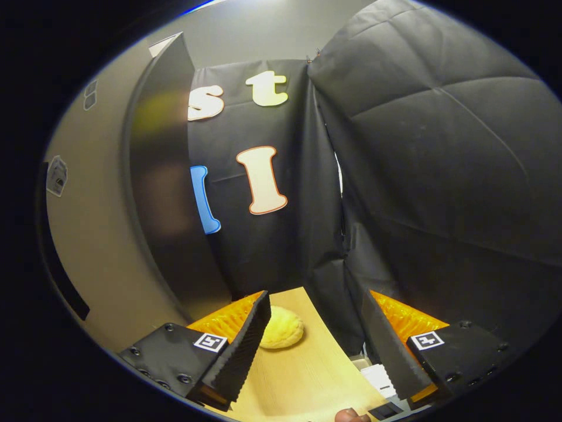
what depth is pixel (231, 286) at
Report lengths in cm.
79.7 cm
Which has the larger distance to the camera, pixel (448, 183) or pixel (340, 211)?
pixel (340, 211)
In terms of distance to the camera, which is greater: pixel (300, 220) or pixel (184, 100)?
pixel (300, 220)
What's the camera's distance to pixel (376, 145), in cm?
45.8 cm
